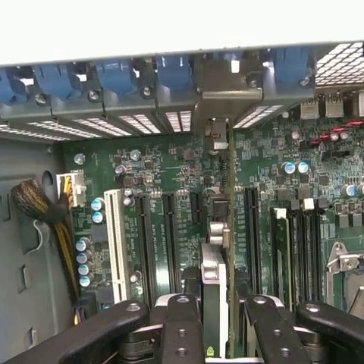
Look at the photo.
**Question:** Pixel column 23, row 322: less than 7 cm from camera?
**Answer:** no

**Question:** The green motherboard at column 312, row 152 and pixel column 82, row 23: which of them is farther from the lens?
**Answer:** It's the green motherboard at column 312, row 152.

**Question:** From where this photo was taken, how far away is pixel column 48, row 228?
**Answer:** I'd estimate 19.1 cm.

